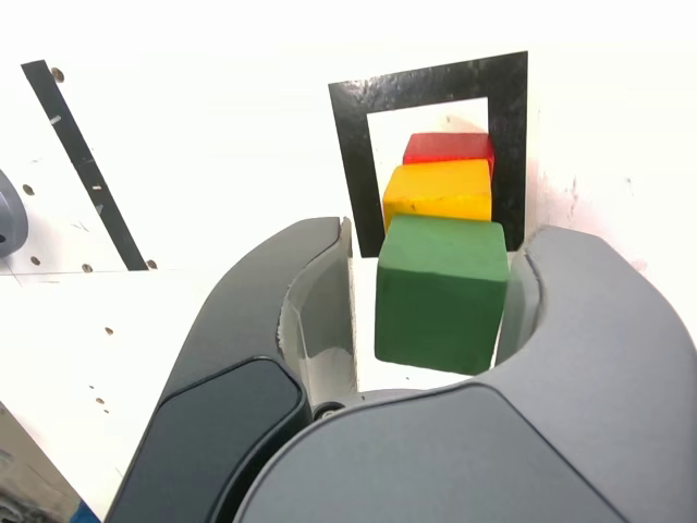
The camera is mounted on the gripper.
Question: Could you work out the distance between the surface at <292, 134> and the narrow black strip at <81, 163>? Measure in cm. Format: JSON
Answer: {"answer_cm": 15.7}

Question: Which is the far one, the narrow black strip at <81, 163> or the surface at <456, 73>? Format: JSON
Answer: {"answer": "narrow black strip at <81, 163>"}

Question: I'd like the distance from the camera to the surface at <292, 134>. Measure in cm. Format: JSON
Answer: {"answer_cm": 24.3}

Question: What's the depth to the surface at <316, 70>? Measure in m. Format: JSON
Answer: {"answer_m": 0.221}

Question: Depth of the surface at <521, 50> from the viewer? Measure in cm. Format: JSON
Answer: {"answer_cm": 19.5}

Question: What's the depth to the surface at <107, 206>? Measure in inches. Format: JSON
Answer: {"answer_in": 11.9}

